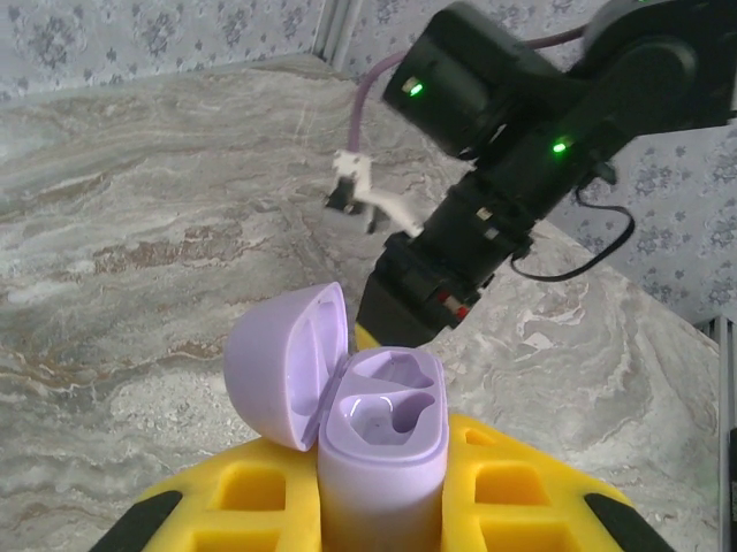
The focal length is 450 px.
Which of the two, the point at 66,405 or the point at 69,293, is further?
the point at 69,293

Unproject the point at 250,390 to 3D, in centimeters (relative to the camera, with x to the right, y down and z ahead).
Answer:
(-1.9, 1.7, 6.8)

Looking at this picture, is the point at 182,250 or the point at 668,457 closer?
the point at 182,250

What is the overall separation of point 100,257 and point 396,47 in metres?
0.570

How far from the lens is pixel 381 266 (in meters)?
0.300

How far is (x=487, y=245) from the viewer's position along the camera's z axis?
0.900ft

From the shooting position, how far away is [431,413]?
0.075 metres

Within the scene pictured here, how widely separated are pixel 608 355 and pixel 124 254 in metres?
0.470

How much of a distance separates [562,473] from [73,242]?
1.224 ft

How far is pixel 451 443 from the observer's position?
77 millimetres

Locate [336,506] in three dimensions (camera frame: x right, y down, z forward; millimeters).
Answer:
(-6, 34, 67)

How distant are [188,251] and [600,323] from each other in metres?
0.438

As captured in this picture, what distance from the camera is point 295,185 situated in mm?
476

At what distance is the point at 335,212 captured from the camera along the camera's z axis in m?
0.312

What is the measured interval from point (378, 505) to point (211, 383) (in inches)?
10.47

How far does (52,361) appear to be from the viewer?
276 millimetres

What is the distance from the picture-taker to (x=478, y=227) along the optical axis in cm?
27.1

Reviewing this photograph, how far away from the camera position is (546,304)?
0.497 meters

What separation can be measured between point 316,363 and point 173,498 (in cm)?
3.0

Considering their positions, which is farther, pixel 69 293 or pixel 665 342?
pixel 665 342

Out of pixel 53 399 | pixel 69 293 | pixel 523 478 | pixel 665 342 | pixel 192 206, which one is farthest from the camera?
pixel 665 342

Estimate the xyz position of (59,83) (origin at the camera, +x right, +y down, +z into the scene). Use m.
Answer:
(-0.324, -0.199, 0.460)

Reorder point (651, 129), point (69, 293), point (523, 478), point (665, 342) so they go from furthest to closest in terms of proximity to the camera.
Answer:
point (665, 342), point (69, 293), point (651, 129), point (523, 478)
